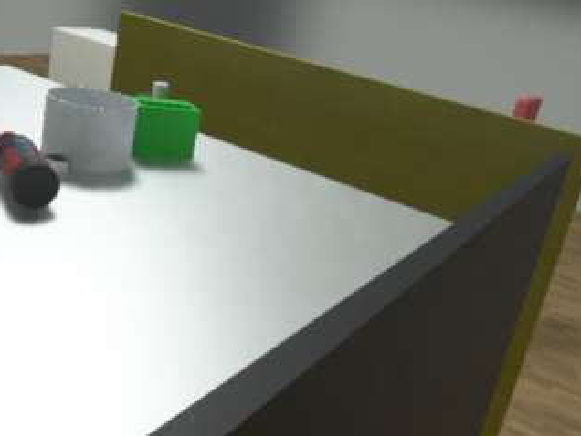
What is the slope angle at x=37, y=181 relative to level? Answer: 90°
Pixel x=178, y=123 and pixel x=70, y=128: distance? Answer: 0.186m
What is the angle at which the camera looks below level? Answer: 19°
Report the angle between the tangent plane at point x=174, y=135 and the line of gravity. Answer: 0°
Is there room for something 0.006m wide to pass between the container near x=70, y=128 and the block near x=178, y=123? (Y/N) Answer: Y
